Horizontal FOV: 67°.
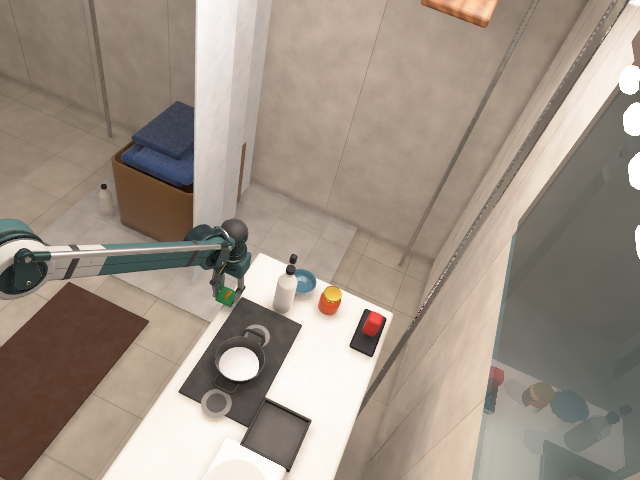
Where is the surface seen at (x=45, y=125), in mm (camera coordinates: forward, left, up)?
(3373, 1904, 794)

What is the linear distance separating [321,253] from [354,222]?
14.23 inches

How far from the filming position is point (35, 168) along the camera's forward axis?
3.093m

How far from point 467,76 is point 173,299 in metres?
1.905

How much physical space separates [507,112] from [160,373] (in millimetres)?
2137

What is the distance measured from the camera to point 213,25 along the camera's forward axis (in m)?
1.735

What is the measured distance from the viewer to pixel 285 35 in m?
2.592

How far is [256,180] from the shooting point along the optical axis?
11.063 ft

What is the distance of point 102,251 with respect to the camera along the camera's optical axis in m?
0.962

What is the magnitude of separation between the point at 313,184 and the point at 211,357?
1833 mm

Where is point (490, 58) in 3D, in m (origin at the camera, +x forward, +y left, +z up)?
(2.277, -0.798, 0.850)

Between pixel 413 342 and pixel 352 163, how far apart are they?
112.3 centimetres

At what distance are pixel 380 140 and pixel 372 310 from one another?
129.3 centimetres

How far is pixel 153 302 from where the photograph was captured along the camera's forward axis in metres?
2.627

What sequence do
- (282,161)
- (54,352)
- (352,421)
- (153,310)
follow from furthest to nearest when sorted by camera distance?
1. (282,161)
2. (153,310)
3. (54,352)
4. (352,421)

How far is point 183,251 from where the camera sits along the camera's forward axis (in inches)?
46.02

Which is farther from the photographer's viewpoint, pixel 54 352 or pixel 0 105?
pixel 0 105

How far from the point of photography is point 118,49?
308.3 cm

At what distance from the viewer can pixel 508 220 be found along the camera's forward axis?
1.681 metres

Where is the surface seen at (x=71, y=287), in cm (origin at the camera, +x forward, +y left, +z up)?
(257.5, 131.5, -25.1)

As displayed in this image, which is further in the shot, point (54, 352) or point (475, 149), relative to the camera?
point (475, 149)

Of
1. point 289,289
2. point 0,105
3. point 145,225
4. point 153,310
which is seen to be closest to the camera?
point 289,289

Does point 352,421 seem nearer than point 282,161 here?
Yes
